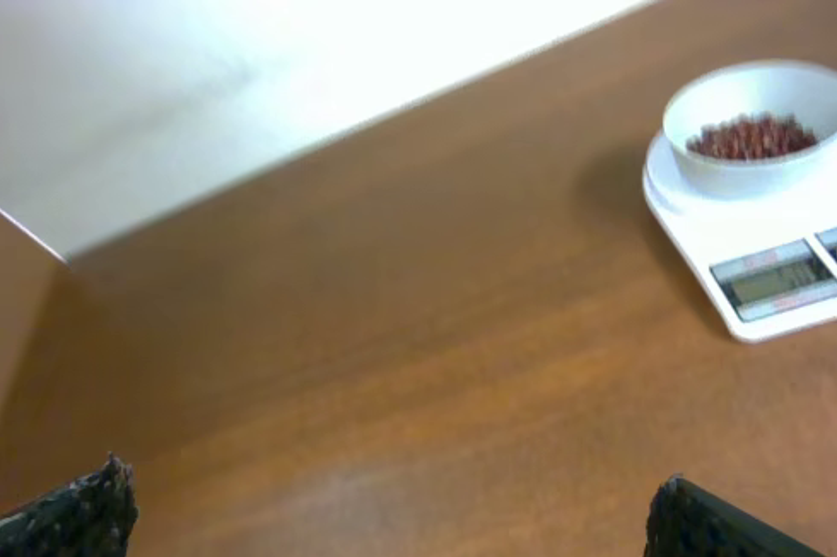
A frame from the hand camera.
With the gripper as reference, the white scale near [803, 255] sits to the right.
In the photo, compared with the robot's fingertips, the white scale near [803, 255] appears higher.
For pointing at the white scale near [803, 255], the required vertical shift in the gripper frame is down.
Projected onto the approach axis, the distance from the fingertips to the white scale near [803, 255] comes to 30 cm.
